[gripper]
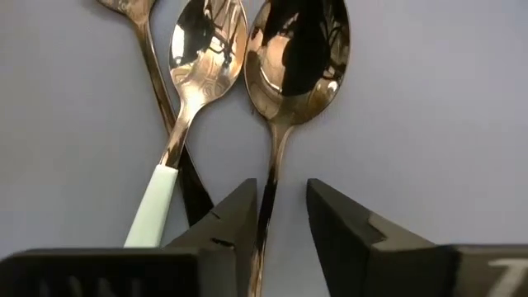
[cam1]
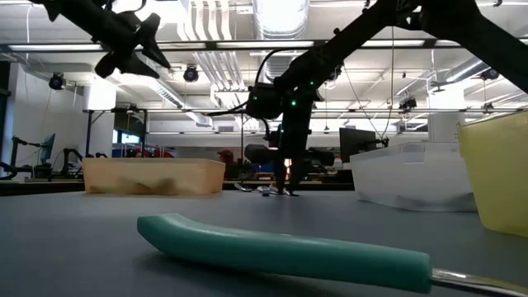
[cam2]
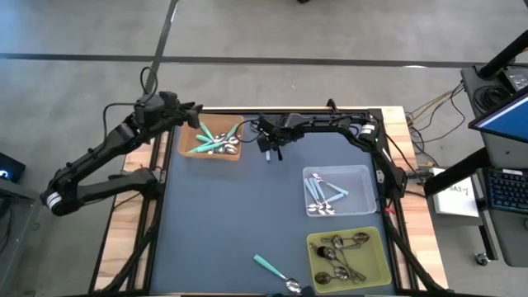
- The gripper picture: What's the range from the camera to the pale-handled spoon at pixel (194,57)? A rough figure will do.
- 9 cm
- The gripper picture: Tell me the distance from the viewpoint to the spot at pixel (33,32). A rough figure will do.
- 10 cm
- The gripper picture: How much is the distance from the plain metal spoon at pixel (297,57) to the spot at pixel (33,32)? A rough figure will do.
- 10 cm
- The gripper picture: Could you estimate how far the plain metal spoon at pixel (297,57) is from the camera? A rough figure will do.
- 10 cm
